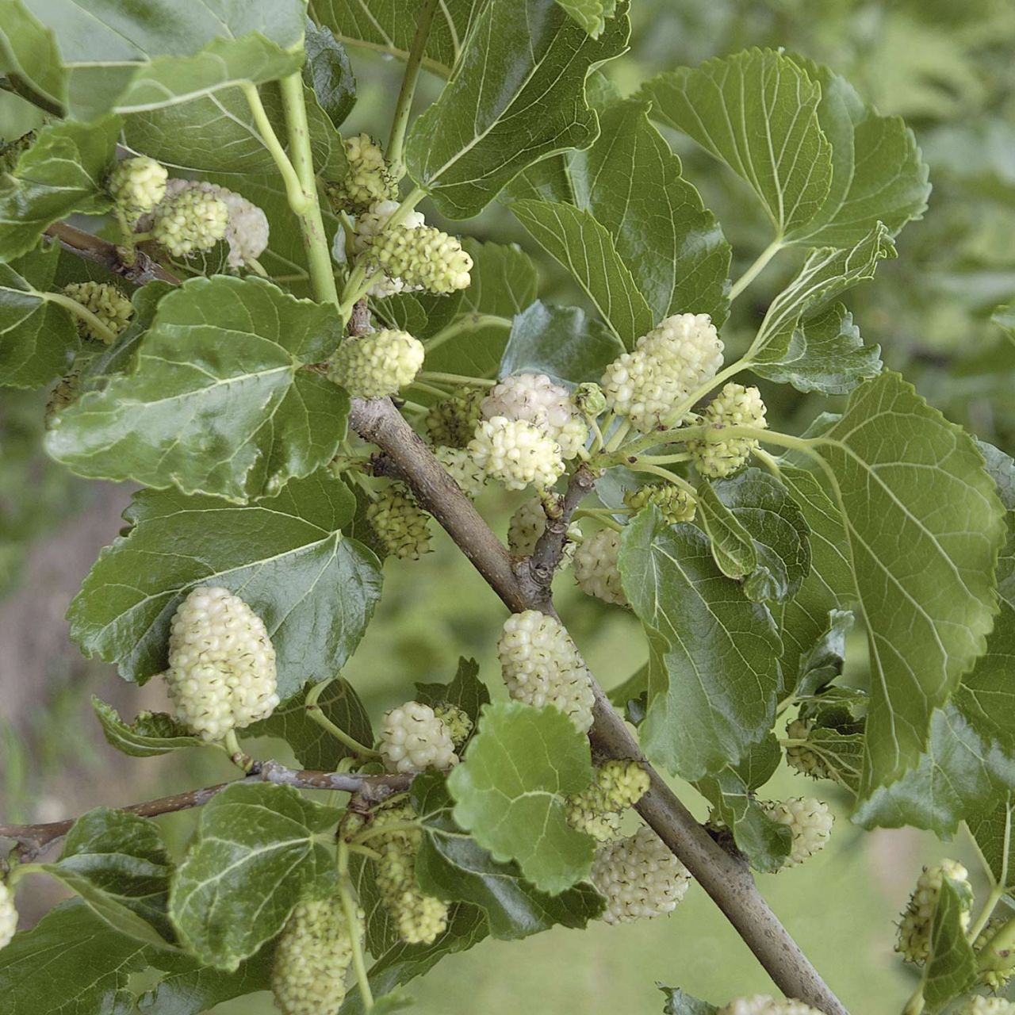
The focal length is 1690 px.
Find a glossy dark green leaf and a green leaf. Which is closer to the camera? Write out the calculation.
Glossy dark green leaf: pixel (239, 561), depth ≈ 28.5 cm
Green leaf: pixel (913, 558), depth ≈ 25.7 cm
Depths: 25.7 < 28.5
Closer to the camera: green leaf
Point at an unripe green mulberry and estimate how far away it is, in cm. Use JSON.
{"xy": [220, 664], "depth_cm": 26.8}
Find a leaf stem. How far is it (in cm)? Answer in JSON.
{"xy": [756, 268], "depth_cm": 31.0}
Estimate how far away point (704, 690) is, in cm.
28.3
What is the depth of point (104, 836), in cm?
27.1
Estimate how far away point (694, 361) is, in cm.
28.6
